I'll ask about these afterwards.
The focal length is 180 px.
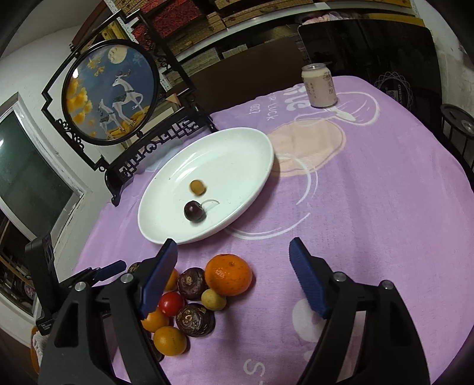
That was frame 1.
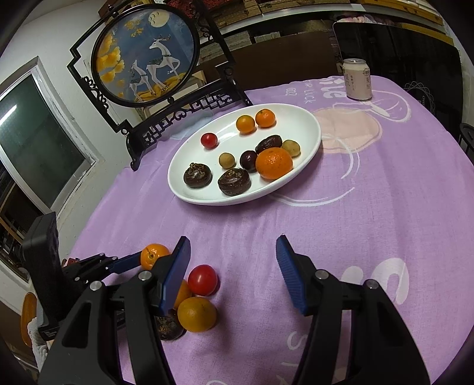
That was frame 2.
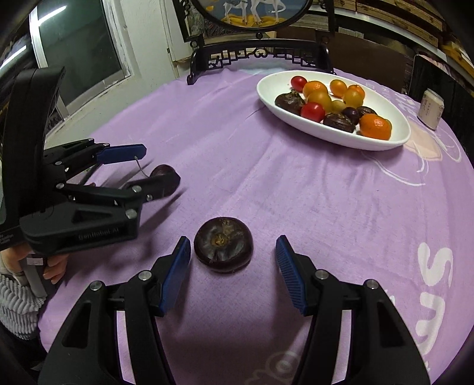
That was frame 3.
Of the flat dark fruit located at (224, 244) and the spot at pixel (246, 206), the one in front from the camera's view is the flat dark fruit located at (224, 244).
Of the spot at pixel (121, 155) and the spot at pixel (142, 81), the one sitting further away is the spot at pixel (142, 81).
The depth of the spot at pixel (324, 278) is 2.8 in.
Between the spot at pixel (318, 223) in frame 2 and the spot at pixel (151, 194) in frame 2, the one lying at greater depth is the spot at pixel (151, 194) in frame 2.
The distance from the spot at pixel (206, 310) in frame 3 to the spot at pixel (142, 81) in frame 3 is 55.5 in.
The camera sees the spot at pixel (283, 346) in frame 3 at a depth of 3.4 in.
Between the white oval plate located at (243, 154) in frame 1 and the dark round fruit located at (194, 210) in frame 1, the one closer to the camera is the dark round fruit.
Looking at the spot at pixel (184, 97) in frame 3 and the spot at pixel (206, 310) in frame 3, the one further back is the spot at pixel (184, 97) in frame 3.
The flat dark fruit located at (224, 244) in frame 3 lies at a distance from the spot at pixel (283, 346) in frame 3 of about 3.3 in.
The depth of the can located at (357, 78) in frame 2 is 10.2 in.
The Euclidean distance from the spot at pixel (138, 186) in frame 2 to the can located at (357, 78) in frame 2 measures 22.0 in.
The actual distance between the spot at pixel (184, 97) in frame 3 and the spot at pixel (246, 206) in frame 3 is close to 12.2 in.
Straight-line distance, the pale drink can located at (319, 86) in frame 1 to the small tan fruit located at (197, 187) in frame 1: 12.1 in.
